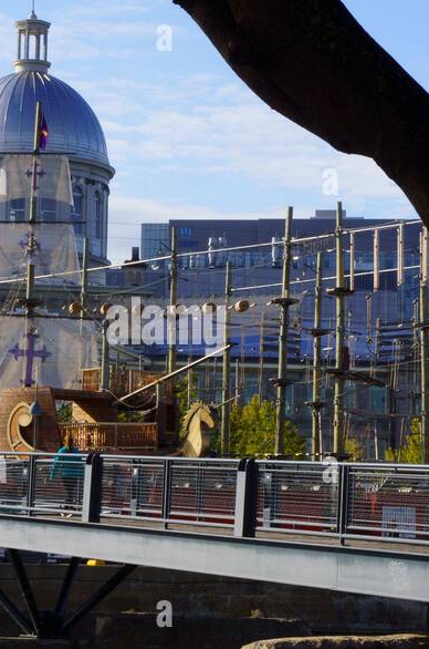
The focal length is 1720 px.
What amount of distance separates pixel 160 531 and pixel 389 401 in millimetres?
45742

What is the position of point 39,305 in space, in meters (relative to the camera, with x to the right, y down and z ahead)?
(-6.83, -0.75, 66.89)

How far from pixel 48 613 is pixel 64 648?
780 mm

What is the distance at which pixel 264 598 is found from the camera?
128ft

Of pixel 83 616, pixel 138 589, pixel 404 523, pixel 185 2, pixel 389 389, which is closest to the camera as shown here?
pixel 185 2

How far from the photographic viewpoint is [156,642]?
35353 millimetres

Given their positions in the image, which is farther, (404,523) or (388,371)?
(388,371)

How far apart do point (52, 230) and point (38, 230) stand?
1.16m

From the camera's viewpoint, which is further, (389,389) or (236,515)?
(389,389)

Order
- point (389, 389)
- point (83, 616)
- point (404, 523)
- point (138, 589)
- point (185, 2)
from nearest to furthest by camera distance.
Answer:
point (185, 2)
point (404, 523)
point (83, 616)
point (138, 589)
point (389, 389)

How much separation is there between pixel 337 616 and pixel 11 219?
1679 inches

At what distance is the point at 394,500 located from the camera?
20.7 m

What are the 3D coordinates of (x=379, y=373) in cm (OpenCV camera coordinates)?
(751, 224, 7840)

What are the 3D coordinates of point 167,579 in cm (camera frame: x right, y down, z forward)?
(-111, 600, 4032)

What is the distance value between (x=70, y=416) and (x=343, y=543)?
3143 cm

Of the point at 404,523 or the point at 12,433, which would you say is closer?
the point at 404,523

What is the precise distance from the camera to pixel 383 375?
79964mm

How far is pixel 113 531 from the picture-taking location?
26.1 m

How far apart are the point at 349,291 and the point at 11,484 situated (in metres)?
24.5

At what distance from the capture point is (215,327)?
63992 mm

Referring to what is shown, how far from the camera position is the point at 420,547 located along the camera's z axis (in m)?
20.4

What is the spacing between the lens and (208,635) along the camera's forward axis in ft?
118

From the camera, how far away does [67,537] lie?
89.7ft
